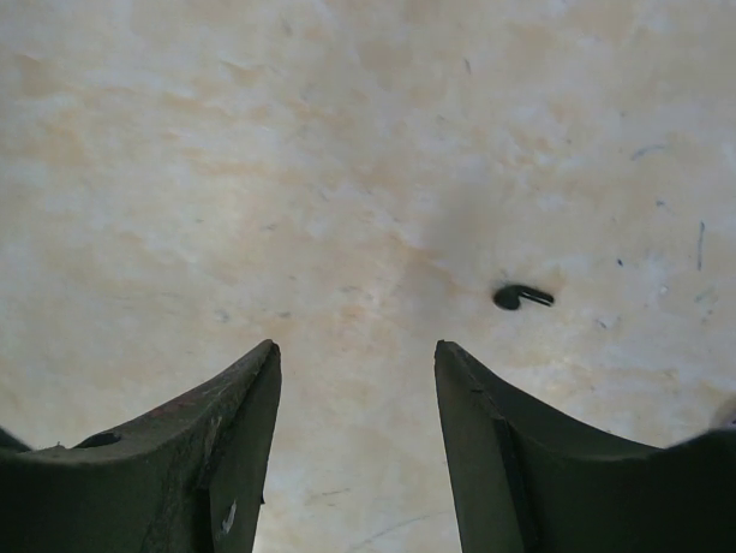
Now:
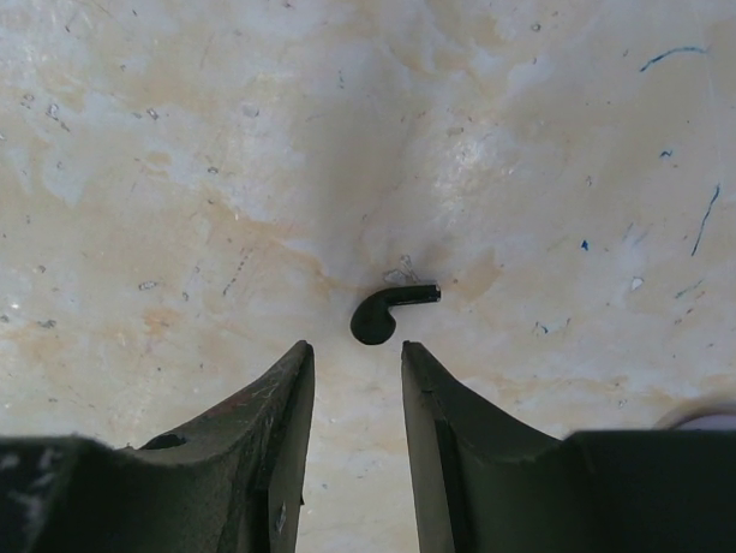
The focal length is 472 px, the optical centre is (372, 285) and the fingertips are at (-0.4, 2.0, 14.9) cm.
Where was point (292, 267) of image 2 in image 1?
[434, 278]
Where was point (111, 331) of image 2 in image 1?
[320, 320]
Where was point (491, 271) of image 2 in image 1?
[559, 280]
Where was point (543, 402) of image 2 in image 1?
[612, 389]
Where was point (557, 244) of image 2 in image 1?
[601, 261]
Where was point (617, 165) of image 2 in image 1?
[630, 211]
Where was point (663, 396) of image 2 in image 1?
[711, 389]
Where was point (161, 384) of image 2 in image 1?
[343, 361]
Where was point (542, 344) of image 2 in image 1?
[603, 337]
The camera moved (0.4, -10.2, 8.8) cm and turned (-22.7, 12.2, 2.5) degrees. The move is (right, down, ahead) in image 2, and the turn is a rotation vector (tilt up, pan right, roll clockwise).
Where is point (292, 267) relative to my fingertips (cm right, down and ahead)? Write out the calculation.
In image 1: (434, 278)
Lens distortion: small
Corrected for the turn = (434, 278) rotated by (22.7, -12.2, -2.5) degrees = (328, 78)
Shift in y = 78 - 267 = -189 px
Pixels from centre = 78 - 285 = -207 px
Depth = (focal length · move down - pixels from centre · move ahead) / shift = (472 · (-10.2) - (-207) · 8.8) / (-189) = (-4814.4 - (-1821.6)) / (-189) = -2992.8 / (-189) = 15.8 cm
Right of the camera = (x - centre x) · depth / focal length = (292 - 372) · 15.8 / 472 = -2.7 cm
Down from the camera = (y - centre y) · depth / focal length = (267 - 285) · 15.8 / 472 = -0.6 cm
Offset = (right, down, depth) - fingertips = (-2.7, -0.6, 15.8) - (-0.4, 2.0, 14.9) = (-2.3, -2.6, 0.9) cm
Is that point where the fingertips would close? no
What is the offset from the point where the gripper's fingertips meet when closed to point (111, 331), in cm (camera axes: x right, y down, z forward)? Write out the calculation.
In image 1: (320, 320)
Lens distortion: small
Corrected for the turn = (320, 320) rotated by (22.7, -12.2, -2.5) degrees = (205, 129)
Shift in y = 129 - 331 = -202 px
Pixels from centre = 129 - 285 = -156 px
Depth = (focal length · move down - pixels from centre · move ahead) / shift = (472 · (-10.2) - (-156) · 8.8) / (-202) = (-4814.4 - (-1372.8)) / (-202) = -3441.6 / (-202) = 17.0 cm
Right of the camera = (x - centre x) · depth / focal length = (111 - 372) · 17.0 / 472 = -9.4 cm
Down from the camera = (y - centre y) · depth / focal length = (331 - 285) · 17.0 / 472 = 1.7 cm
Offset = (right, down, depth) - fingertips = (-9.4, 1.7, 17.0) - (-0.4, 2.0, 14.9) = (-9.0, -0.3, 2.1) cm
Is that point where the fingertips would close? no
